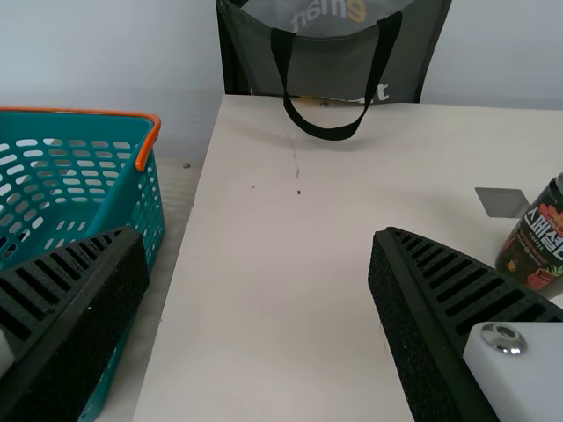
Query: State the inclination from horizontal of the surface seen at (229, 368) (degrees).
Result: 0 degrees
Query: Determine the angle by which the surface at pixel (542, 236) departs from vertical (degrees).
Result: 1 degree
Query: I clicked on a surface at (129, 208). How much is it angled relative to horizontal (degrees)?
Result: 81 degrees
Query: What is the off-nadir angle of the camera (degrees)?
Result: 41 degrees
